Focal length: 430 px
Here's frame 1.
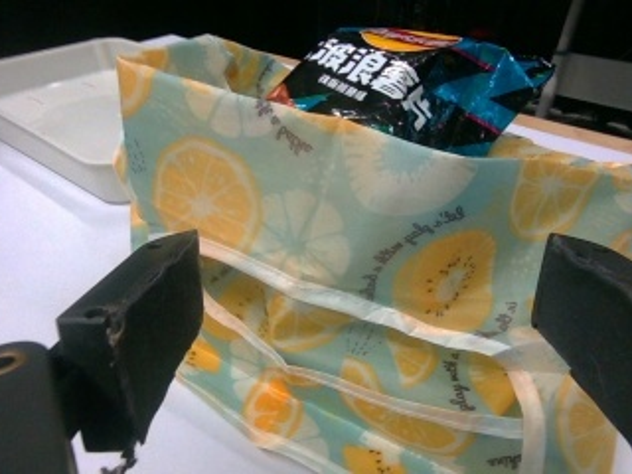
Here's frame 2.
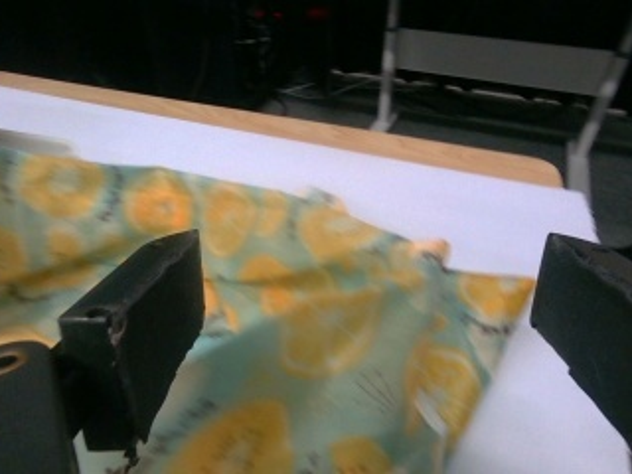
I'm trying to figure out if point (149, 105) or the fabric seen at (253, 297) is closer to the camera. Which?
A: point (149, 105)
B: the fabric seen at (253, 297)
B
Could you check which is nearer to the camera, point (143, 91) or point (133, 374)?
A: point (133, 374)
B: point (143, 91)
A
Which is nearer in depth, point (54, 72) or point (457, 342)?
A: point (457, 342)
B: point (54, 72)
A
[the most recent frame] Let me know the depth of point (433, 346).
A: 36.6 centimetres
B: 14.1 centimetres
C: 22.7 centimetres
C
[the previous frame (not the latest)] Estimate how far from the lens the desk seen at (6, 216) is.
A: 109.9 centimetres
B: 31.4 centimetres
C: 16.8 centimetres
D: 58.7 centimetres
B
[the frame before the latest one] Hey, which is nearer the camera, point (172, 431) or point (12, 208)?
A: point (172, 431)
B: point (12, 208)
A
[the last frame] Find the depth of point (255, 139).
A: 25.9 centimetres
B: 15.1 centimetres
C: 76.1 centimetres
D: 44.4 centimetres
D
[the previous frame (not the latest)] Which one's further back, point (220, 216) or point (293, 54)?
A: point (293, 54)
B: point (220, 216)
A
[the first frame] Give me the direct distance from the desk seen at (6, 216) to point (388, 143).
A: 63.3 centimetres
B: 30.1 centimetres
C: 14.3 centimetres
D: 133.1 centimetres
B
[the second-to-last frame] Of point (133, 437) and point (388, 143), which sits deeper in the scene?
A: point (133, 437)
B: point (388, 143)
B
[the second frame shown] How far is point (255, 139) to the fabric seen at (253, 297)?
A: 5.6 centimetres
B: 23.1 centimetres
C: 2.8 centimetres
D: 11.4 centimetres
B
